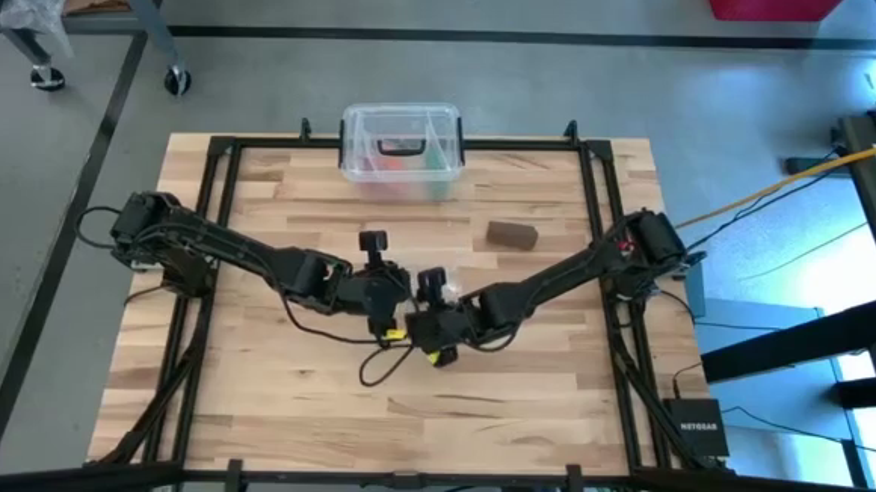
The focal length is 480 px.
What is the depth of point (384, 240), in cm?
80.9
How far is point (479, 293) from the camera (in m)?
0.784
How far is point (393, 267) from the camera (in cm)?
76.1
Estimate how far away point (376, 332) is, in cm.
83.1
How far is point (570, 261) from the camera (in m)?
0.705
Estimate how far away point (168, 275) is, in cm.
89.0
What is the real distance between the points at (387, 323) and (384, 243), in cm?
13.6
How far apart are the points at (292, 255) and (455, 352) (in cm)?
38.7
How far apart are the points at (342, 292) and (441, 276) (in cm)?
25.7
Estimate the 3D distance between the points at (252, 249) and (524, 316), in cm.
41.6
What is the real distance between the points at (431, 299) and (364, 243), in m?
0.175
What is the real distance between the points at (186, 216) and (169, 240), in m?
0.039
